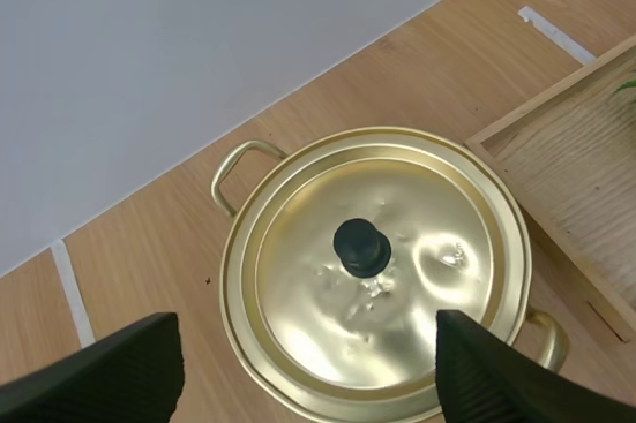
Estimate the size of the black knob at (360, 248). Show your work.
Physical size ≈ 2.5 cm
Opposite edges: (343, 266), (379, 230)
Size in the image = √((379 - 343)² + (266 - 230)²) = 51 px
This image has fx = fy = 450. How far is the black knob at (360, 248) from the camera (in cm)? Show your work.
Distance from the camera = focal length · physical size / size in the image = 450 · 2.5 / 51 = 22.1 cm
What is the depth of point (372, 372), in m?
0.224
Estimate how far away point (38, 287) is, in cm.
37.5
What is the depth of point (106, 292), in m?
0.358
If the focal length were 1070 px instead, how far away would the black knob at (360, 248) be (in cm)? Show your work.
Distance from the camera = focal length · physical size / size in the image = 1070 · 2.5 / 51 = 52.5 cm
